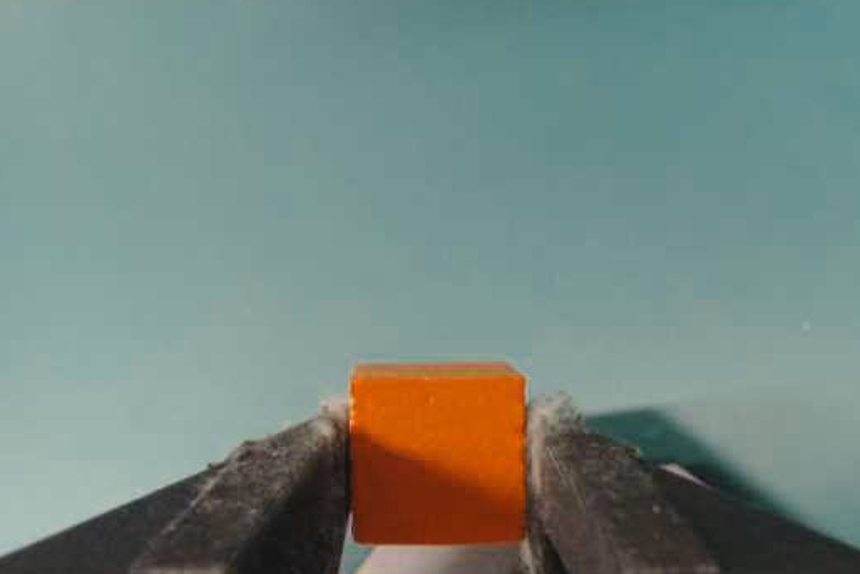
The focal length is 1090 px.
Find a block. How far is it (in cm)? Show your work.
Location: (439, 429)
Edges: (352, 453), (524, 453)
Apparent size = 524 - 352 = 172 px
True size: about 2.2 cm
Depth = focal length * true size / apparent size = 1090 * 2.2 / 172 = 13.9 cm
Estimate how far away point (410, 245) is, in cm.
35.9
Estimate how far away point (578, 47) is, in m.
0.347
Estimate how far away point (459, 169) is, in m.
0.355
